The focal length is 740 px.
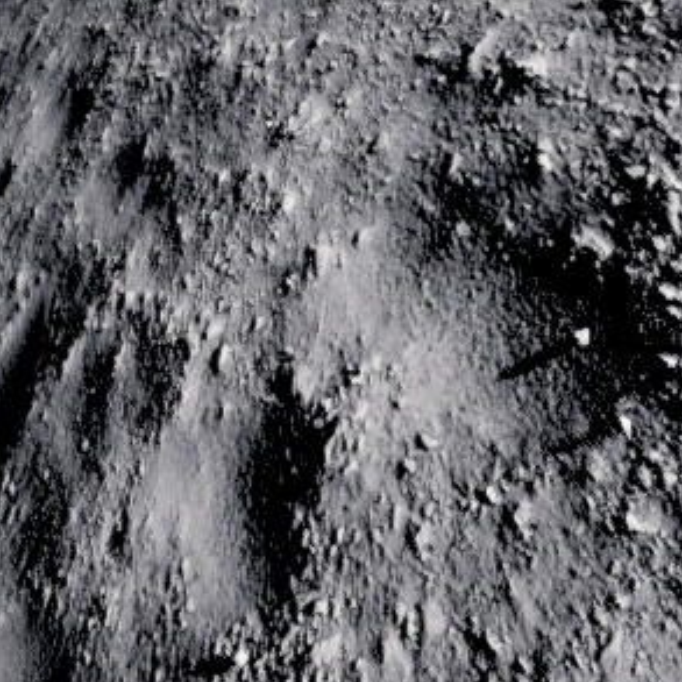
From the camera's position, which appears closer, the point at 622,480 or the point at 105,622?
the point at 622,480

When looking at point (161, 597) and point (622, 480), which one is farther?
point (161, 597)

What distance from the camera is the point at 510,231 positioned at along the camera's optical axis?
2246 mm

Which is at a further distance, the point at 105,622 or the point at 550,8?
the point at 105,622

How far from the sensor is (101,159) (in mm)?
4277

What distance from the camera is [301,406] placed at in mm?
2497

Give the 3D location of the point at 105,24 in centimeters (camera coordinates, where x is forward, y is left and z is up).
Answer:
(537, 186, 250)

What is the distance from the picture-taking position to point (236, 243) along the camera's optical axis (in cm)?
306

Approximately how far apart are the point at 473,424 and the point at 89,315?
85.5 inches

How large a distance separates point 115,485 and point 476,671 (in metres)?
1.55

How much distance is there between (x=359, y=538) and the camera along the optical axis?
7.19 ft

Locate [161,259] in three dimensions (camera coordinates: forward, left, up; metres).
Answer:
(3.36, 0.84, 0.38)

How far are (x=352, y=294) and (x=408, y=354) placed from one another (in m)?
0.34

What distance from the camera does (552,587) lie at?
1.85 metres

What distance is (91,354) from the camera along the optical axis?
3.41 m

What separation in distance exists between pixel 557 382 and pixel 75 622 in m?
1.86

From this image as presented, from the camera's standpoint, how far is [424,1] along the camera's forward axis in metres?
2.90

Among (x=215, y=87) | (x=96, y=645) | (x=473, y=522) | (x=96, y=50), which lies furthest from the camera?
(x=96, y=50)

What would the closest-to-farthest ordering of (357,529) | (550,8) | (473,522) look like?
(473,522), (357,529), (550,8)

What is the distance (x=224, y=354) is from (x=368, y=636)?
1.12 m

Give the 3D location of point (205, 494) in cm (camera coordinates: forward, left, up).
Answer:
(261, 47, -49)

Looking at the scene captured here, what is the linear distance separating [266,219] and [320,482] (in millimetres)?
1128

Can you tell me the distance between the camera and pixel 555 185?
2210 mm
